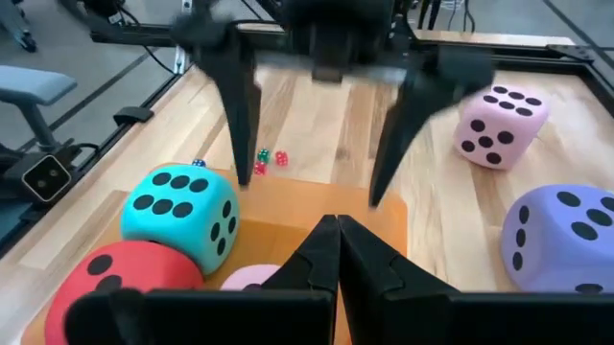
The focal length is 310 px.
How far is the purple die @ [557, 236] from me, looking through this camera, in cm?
roughly 24.0 centimetres
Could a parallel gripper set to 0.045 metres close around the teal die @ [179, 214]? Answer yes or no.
no
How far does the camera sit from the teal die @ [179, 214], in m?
roughly 0.259 metres
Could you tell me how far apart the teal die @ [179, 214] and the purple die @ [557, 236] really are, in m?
roughly 0.302 metres
